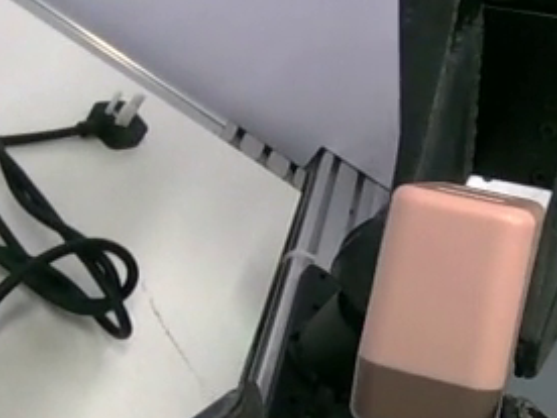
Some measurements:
what depth is the point at column 461, row 358 at
1. 5.1 inches
2. 2.9 inches
1.
Am I right that the point at column 489, row 55 is closer to the camera than the point at column 158, row 305, or not?
1. Yes
2. No
1.
Tell me which of the point at column 220, row 229 and the point at column 451, row 110 sits nearer to the lens.
1. the point at column 451, row 110
2. the point at column 220, row 229
1.
